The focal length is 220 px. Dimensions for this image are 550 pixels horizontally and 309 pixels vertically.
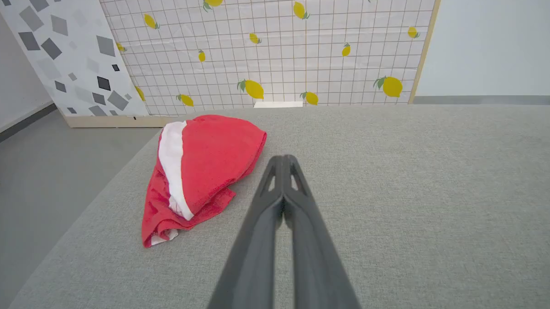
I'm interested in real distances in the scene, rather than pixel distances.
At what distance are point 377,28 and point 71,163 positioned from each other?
1.433 metres

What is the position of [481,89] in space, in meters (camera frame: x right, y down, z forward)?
(0.977, -0.309, 1.002)

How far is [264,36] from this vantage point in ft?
2.715

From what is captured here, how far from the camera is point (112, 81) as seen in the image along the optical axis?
3.335ft

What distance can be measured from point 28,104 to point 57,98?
0.502 metres

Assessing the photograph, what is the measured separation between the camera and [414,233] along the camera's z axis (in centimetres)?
23.1

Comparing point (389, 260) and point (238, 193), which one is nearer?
point (389, 260)

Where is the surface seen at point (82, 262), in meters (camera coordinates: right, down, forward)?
(-0.223, 0.125, 0.249)

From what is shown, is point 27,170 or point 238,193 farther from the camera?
point 27,170

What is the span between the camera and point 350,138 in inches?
14.22

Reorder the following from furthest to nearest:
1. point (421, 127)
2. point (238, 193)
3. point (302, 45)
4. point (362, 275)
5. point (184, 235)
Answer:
1. point (302, 45)
2. point (421, 127)
3. point (238, 193)
4. point (184, 235)
5. point (362, 275)

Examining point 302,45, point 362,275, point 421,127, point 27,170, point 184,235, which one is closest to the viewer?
point 362,275

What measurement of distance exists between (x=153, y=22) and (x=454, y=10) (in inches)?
46.89

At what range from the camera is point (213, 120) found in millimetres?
393

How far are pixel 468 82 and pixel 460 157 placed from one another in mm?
992

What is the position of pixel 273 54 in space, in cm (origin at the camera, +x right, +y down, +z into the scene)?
(-0.7, -40.4, 86.6)

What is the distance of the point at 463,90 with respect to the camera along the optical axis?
40.04 inches

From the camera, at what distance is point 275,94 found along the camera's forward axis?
3.203 feet

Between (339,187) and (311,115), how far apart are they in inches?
7.86

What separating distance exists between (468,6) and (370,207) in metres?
1.067

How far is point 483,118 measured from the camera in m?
0.388

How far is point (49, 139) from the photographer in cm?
120.4

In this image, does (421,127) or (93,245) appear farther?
(421,127)
